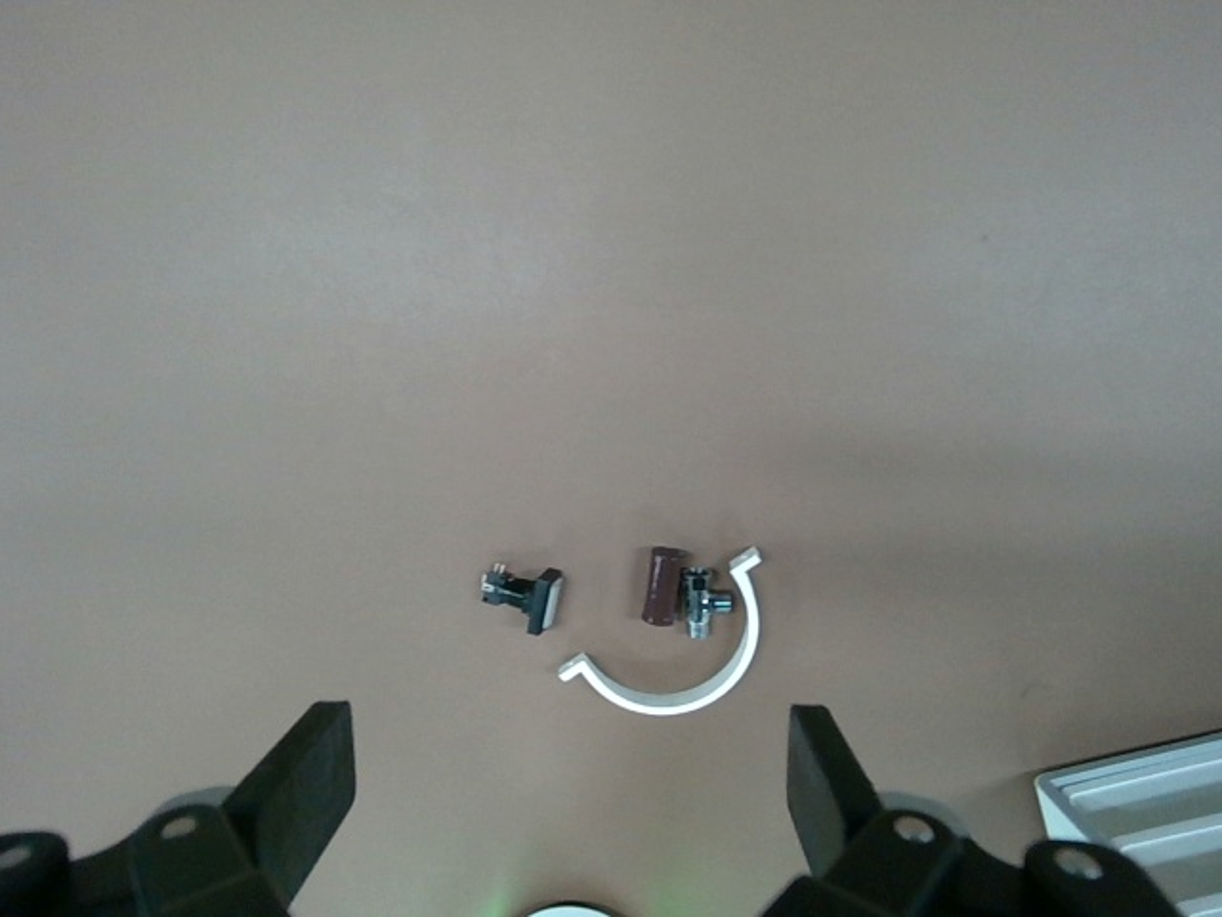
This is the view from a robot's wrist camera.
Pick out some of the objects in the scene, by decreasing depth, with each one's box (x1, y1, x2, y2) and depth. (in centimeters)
white curved plastic handle: [558, 546, 762, 716], 64.2 cm
brown cylinder: [642, 546, 687, 627], 61.5 cm
white plastic tray: [1035, 732, 1222, 917], 60.9 cm

